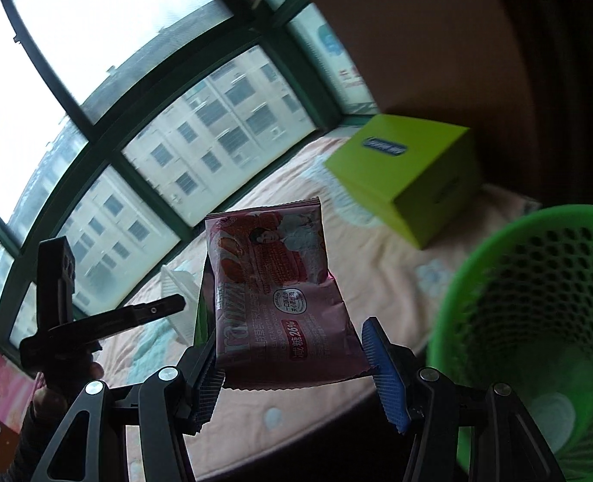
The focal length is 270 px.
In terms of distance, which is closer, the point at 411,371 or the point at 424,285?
the point at 411,371

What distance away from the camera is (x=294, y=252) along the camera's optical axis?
0.114 meters

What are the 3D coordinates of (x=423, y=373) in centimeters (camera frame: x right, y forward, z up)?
(4.0, 6.9, -4.1)

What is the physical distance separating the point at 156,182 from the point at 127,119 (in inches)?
9.47

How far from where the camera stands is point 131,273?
865mm

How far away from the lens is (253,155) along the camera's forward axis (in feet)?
2.852

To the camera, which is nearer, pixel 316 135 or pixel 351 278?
pixel 351 278

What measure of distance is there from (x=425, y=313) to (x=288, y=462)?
21.7cm

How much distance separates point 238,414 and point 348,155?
1.296ft

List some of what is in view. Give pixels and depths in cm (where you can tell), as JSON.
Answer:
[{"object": "basket", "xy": [556, 321]}, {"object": "pink snack wrapper", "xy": [279, 291], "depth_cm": 10.3}]

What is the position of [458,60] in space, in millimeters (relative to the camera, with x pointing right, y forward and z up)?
(177, 202, 203)

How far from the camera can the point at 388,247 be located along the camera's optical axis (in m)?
0.337

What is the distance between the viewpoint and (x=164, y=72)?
2.011ft

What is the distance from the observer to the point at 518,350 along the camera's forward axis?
0.850ft

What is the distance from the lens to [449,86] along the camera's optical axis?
245 millimetres

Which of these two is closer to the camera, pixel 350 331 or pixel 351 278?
pixel 350 331

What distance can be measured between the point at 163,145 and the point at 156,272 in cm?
43.7

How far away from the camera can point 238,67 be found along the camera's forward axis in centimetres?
72.2
